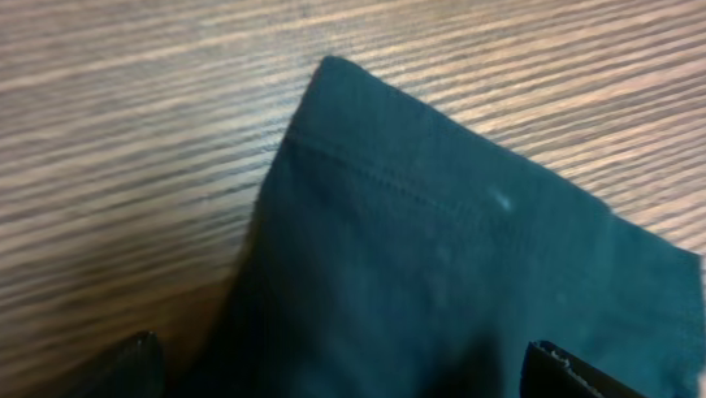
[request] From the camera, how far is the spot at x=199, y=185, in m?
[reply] 0.109
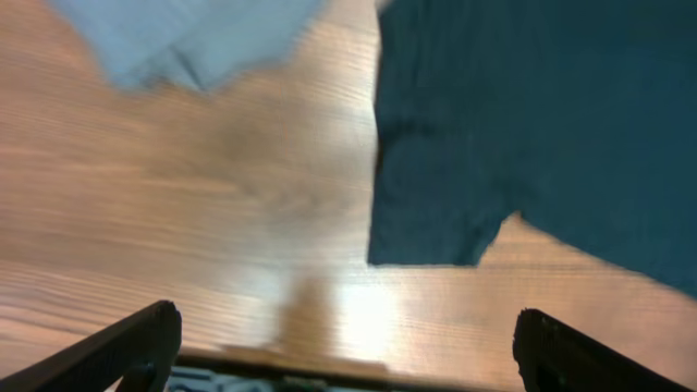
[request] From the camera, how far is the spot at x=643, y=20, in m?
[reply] 0.332
